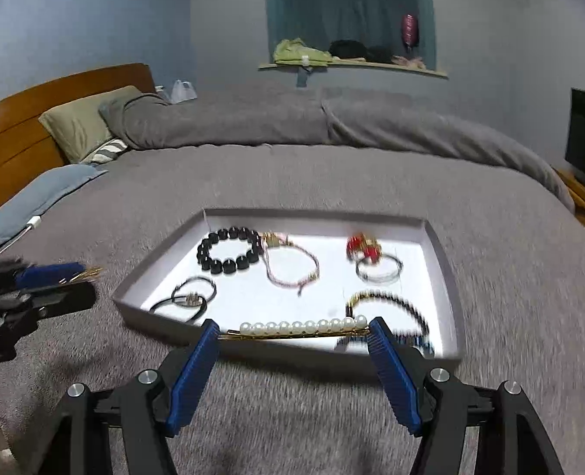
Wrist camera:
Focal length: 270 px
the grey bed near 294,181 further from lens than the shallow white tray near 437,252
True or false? true
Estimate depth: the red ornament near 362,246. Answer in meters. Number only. 0.292
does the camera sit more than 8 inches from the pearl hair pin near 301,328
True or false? false
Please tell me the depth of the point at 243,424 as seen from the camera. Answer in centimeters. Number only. 14.2
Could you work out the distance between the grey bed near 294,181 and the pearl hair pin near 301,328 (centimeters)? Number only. 42.0
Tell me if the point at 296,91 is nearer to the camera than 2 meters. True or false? true
